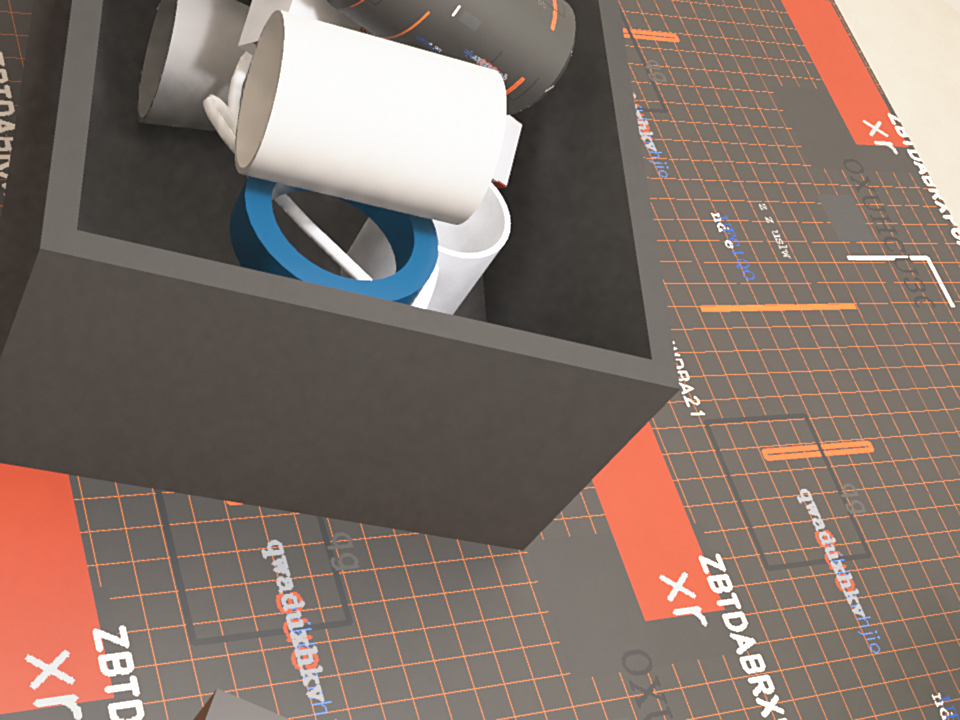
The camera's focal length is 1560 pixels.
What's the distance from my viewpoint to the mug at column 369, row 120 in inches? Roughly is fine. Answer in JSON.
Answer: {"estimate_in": 28}
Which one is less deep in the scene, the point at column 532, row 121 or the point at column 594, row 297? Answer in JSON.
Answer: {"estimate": "point at column 594, row 297"}
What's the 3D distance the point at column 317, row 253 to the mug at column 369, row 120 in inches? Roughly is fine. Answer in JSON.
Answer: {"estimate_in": 8}
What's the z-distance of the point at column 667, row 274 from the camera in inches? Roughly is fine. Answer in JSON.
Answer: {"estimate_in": 41}
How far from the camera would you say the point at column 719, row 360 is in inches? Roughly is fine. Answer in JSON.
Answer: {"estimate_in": 40}
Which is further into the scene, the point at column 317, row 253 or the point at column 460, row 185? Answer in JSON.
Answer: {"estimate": "point at column 317, row 253"}
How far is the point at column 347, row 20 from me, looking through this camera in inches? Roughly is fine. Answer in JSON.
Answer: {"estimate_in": 32}
